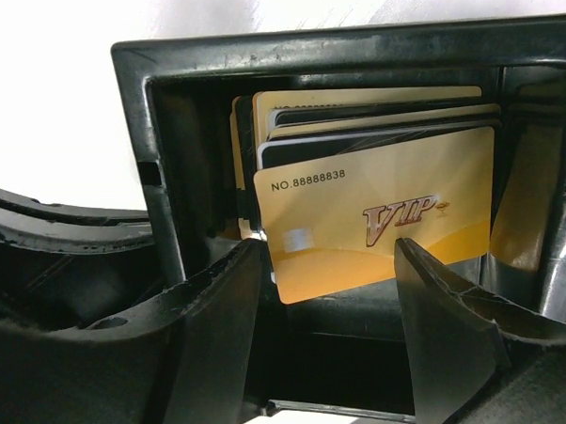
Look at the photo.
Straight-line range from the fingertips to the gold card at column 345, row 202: 2.3 cm.
